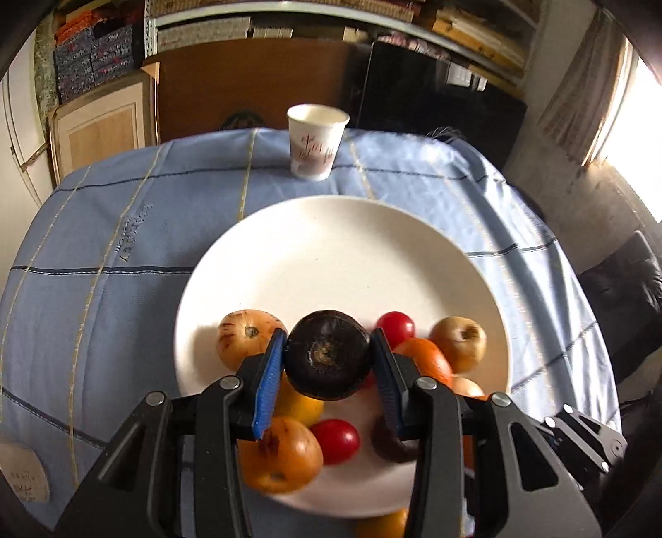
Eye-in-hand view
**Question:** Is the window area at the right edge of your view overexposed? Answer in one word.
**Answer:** Yes

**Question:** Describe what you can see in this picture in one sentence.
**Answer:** Your gripper is holding a dark round fruit-like object above a big white dish of colourful produce, on a table with a blue cloth and a paper cup.

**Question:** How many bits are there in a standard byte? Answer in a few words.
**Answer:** Eight bits

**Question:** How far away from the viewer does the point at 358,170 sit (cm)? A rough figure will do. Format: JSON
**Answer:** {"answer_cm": 34}

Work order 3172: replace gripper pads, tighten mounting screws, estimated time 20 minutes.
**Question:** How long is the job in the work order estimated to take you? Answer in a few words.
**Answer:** 20 minutes

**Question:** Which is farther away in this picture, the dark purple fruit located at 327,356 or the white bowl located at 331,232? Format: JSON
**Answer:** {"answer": "white bowl"}

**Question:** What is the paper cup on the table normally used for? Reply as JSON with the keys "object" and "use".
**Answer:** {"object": "paper cup", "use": "holding drinks"}

